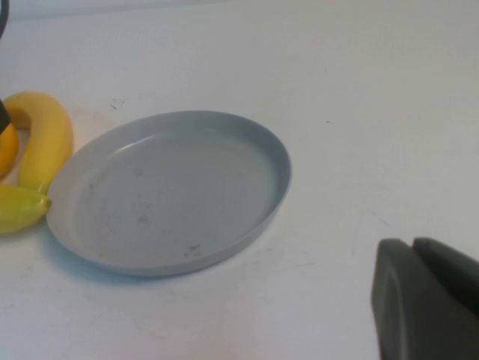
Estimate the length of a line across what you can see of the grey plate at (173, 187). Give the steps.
Physical size ≈ 18.7 cm
Opposite edges: (47, 219), (290, 170)
Apparent size = √((290 - 47)² + (219 - 170)²) = 248 px
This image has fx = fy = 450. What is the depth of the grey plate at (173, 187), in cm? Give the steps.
Depth = focal length · physical size / apparent size = 450 · 18.7 / 248 = 33.9 cm
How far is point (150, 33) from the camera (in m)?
0.646
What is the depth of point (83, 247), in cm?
32.2
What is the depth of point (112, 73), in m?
0.555
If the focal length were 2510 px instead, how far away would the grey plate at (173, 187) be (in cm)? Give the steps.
Depth = focal length · physical size / apparent size = 2510 · 18.7 / 248 = 189.3 cm
